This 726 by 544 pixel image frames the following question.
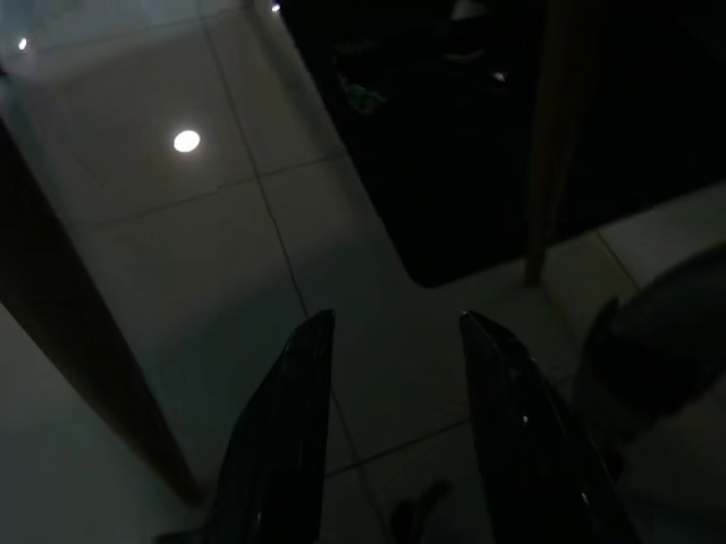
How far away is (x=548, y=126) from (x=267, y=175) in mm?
607

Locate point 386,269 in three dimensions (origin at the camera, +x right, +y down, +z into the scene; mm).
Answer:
(42, -3, 874)

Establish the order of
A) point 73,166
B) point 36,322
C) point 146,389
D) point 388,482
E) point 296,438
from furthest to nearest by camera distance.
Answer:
point 73,166 → point 388,482 → point 146,389 → point 36,322 → point 296,438

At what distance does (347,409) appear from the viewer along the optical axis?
75.3 centimetres

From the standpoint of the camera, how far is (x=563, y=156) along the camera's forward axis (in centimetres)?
55.6

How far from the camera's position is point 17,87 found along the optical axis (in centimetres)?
104.0

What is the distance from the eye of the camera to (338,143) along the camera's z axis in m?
0.999

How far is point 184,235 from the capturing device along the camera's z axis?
89.2cm

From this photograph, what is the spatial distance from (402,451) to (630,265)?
22.48 inches

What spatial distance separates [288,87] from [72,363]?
2.854ft

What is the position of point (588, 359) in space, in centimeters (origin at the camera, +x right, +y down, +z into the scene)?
(22.0, 8.8, 44.6)

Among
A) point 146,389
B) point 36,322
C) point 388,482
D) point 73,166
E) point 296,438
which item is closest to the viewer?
point 296,438

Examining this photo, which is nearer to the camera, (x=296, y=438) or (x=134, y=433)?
(x=296, y=438)

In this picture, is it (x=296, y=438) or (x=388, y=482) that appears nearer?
(x=296, y=438)

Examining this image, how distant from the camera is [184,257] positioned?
0.873m

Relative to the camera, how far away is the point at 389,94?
105.9 cm

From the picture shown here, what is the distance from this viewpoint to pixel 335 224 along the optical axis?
2.996 feet

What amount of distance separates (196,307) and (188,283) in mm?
52

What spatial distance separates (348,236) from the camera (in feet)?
2.965

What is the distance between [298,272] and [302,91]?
0.459 metres

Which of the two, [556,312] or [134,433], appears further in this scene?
[556,312]

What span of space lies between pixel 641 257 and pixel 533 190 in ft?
1.386

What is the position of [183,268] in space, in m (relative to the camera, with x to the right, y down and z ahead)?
(-0.344, -0.005, 0.863)
